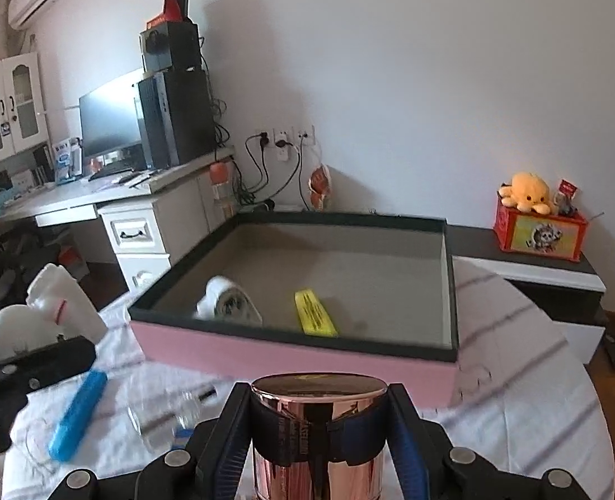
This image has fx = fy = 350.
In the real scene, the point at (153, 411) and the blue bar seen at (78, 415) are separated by 7.2 cm, point to point.
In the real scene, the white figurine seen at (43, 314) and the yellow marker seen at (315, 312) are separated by 23.2 cm, point to point.
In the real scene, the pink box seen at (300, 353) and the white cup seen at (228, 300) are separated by 9.5 cm, point to point.
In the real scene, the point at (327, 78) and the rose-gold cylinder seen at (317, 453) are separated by 133.2 cm, point to point.
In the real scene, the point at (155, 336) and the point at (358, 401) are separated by 24.3 cm, point to point.
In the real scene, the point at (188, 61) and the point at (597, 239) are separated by 178.5 cm, point to point.
